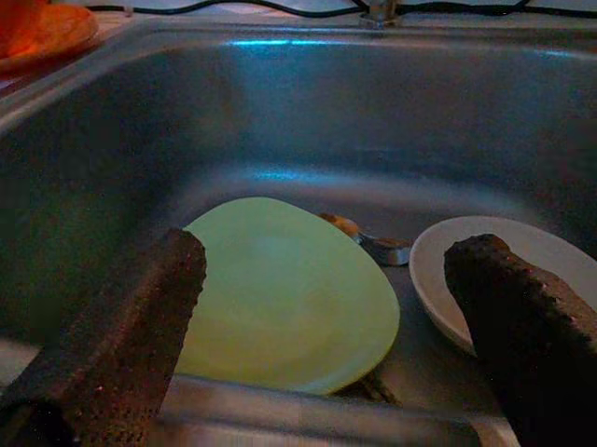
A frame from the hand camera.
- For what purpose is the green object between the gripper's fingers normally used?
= It is a plate, which is normally used for serving or holding food.
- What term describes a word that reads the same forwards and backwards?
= A palindrome
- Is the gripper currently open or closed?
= The gripper is open.
- How long would a straight line from the small utensil near (372, 244) to the point at (381, 37) be? [cm] Leave out the unit.
= 20.7
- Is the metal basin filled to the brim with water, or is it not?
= Not filled to the brim
